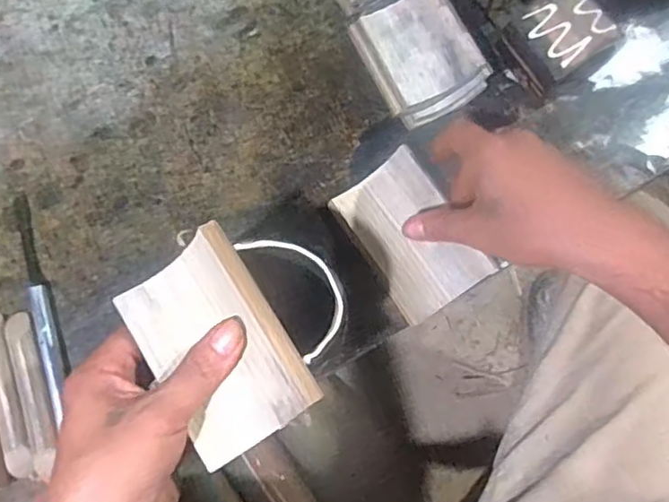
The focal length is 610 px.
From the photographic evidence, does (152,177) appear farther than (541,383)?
No

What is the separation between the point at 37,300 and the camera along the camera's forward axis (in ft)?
1.497

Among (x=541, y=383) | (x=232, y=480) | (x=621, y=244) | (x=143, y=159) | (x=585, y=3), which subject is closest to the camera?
(x=621, y=244)

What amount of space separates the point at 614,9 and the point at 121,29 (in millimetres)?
421

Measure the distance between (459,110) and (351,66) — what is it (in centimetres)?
9.6

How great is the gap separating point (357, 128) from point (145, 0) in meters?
0.215

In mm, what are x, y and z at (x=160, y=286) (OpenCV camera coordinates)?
(-99, 20, 355)

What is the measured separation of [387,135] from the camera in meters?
0.486

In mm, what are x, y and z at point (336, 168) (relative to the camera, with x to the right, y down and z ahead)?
(2, -65, 484)

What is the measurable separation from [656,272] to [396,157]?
0.204 m

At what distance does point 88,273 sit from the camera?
462mm

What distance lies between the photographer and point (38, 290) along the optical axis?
459 millimetres

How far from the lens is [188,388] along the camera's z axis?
0.323 metres

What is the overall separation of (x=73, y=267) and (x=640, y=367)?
1.470 ft

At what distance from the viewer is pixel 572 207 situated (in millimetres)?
341

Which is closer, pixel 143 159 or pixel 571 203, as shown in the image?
pixel 571 203

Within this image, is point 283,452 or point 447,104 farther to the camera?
point 283,452

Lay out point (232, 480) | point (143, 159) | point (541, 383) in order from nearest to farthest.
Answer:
point (143, 159) < point (541, 383) < point (232, 480)

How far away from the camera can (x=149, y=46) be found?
51.0 cm

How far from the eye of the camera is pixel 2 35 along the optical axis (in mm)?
514

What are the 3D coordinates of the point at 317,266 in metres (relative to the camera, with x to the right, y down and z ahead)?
(-0.010, 0.009, 0.366)

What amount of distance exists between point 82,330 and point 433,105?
0.309 metres

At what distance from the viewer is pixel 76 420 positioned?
1.009ft
